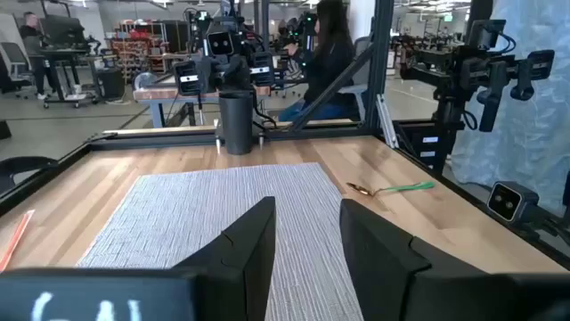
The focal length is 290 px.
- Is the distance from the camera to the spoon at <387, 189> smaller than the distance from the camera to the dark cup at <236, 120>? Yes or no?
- yes
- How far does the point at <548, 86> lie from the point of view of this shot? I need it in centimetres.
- 196cm
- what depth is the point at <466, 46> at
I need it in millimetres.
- 795mm
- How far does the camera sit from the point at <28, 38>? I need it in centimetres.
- 403cm
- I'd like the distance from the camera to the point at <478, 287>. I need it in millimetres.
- 42mm
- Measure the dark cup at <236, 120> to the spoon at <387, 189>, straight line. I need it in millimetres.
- 365mm
